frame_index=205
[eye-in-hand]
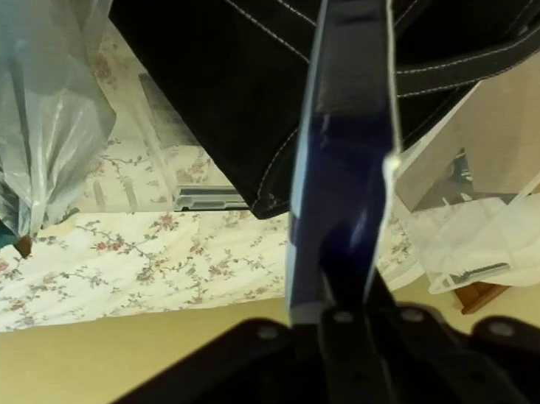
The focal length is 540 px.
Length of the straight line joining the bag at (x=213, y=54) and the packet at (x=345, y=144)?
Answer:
My estimate is 15 inches.
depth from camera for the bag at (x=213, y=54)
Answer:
Close to 19 inches.
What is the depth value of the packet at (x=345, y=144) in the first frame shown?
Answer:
5 inches or so.
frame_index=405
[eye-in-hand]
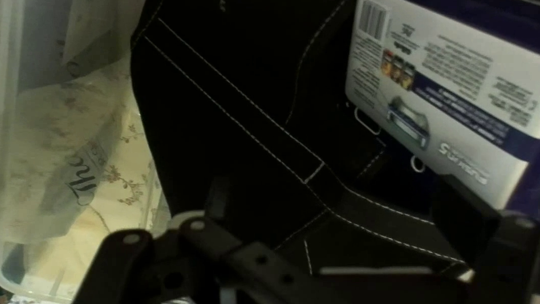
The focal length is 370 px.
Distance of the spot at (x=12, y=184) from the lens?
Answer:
About 10 inches from the camera.
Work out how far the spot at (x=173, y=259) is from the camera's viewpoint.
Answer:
Its depth is about 4 inches.
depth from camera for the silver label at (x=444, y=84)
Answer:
The camera is 8 inches from the silver label at (x=444, y=84).
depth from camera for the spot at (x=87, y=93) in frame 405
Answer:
Around 16 inches.
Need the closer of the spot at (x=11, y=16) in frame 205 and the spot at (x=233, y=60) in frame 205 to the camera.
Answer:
Looks like the spot at (x=11, y=16) in frame 205.
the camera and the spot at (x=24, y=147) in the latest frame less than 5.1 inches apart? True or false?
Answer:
False
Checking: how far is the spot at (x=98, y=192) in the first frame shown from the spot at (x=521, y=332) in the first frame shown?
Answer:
Somewhere around 16 inches.
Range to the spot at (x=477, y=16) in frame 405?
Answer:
Roughly 8 inches from the viewpoint.
